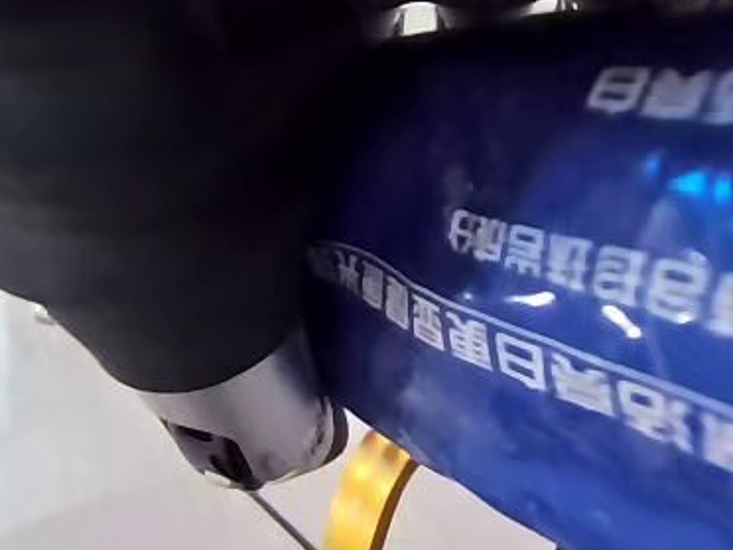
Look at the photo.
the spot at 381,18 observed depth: 0.07 m
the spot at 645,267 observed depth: 0.05 m
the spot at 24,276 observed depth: 0.07 m
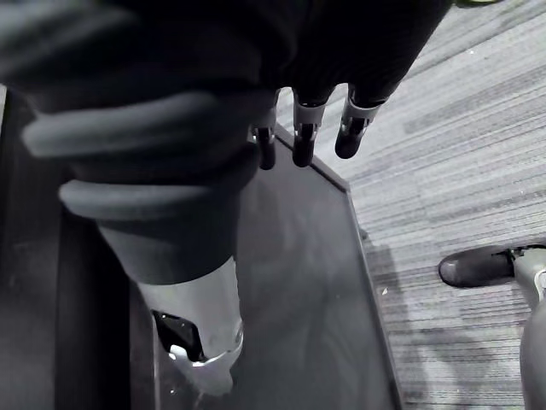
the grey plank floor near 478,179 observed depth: 0.55 m
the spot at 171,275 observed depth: 0.06 m
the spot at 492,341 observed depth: 0.48 m
